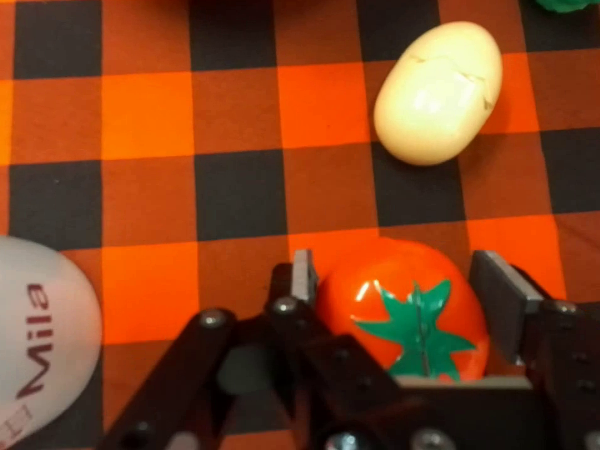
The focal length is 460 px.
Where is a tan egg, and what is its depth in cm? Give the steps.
Pixel: (440, 89)
Opposite edges: (397, 158), (483, 28)
Size in the image = sqrt((483 - 397)^2 + (158 - 28)^2) = 156 px
Actual size ≈ 6.1 cm
Depth = focal length * actual size / size in the image = 460 * 6.1 / 156 = 18.0 cm
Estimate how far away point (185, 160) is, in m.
0.21
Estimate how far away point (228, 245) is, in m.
0.20
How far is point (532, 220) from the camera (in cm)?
20.9
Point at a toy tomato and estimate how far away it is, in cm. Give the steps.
Pixel: (396, 297)
Opposite edges: (342, 259), (485, 364)
Size in the image = sqrt((485 - 342)^2 + (364 - 259)^2) = 177 px
Actual size ≈ 5.7 cm
Depth = focal length * actual size / size in the image = 460 * 5.7 / 177 = 14.8 cm
